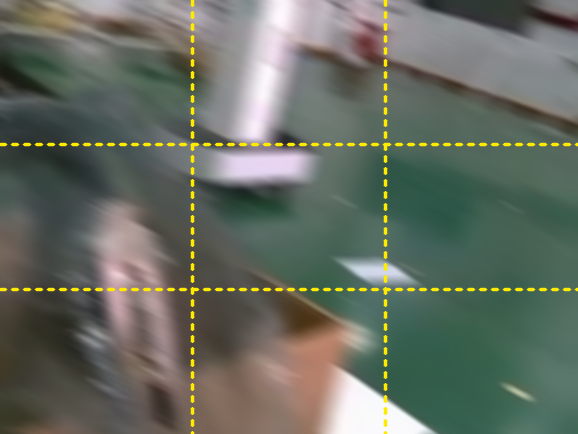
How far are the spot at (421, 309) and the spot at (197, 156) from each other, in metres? 1.18 metres
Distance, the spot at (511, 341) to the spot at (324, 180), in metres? 1.65 metres
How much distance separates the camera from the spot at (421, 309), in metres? 2.69 metres
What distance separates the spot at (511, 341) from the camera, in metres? 2.62 metres
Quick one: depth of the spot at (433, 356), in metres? 2.38 metres
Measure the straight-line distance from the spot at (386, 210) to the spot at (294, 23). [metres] 1.04 metres
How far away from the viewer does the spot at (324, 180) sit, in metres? 4.00 metres
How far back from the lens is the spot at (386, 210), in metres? 3.73 metres
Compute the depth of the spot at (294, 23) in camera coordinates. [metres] 3.30 metres
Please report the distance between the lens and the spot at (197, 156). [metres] 3.18 metres
